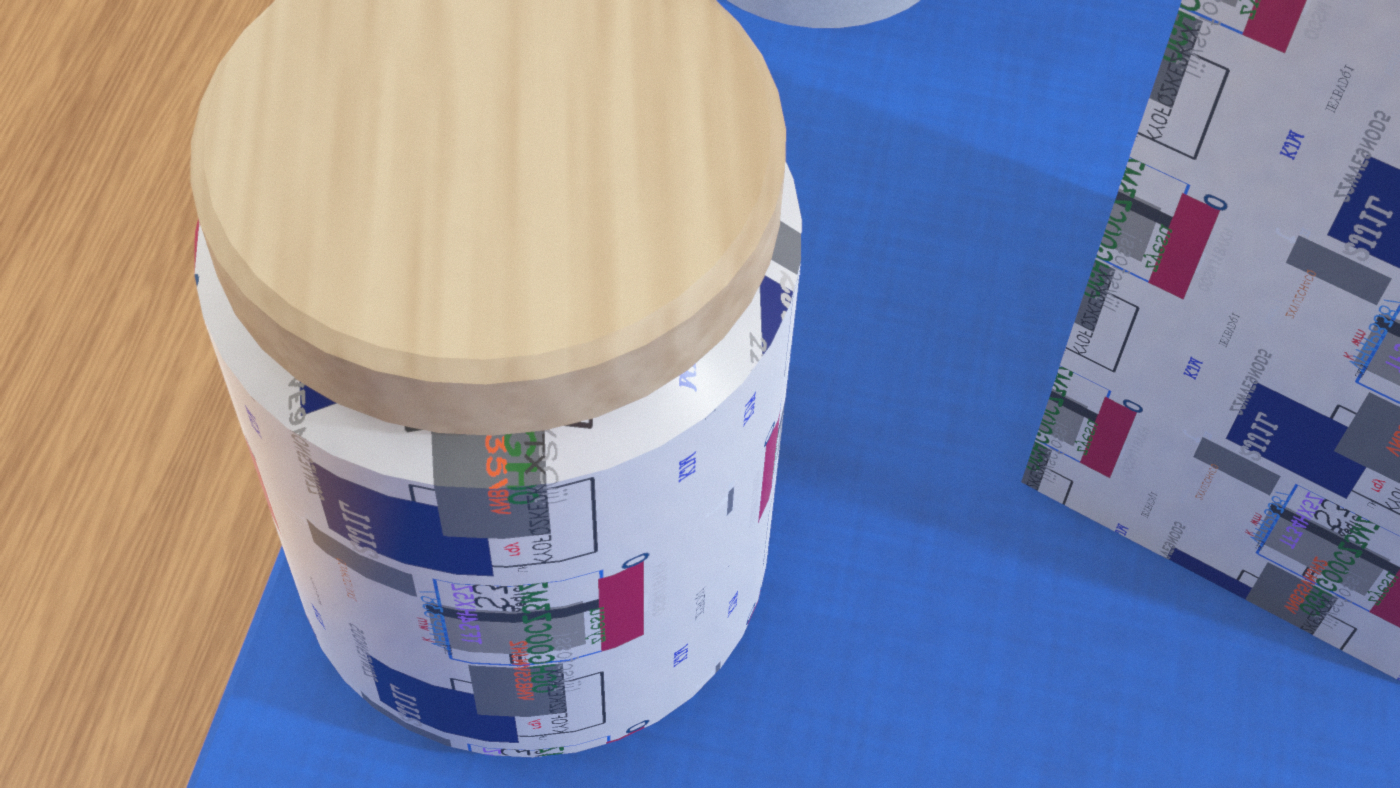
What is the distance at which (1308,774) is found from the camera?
0.997 ft

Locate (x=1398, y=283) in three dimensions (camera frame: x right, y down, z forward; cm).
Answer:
(9.1, -1.4, 24.6)

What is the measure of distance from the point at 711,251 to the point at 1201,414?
0.343ft

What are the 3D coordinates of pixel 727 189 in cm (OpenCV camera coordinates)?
(0.3, -2.4, 22.4)

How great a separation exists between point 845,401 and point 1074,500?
0.145ft

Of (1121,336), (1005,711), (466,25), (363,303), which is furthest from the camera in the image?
(1005,711)

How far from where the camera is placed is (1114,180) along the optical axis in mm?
369

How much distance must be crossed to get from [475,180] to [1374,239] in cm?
11.5

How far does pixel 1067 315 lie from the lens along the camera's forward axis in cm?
35.1

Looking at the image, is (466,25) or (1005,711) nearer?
(466,25)

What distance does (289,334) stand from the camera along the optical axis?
215mm

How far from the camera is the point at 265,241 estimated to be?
0.219 meters

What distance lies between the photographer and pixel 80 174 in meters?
1.288

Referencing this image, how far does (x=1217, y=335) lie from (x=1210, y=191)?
0.029m

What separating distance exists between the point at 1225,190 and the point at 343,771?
161mm

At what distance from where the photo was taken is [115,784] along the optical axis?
3.463 ft

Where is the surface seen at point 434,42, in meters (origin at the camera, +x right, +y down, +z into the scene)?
(-0.033, -0.044, 0.236)

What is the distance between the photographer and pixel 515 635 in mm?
259

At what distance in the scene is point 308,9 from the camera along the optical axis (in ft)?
0.782

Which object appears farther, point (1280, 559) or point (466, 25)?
point (1280, 559)

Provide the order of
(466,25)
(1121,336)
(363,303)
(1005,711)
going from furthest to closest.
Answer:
1. (1005,711)
2. (1121,336)
3. (466,25)
4. (363,303)
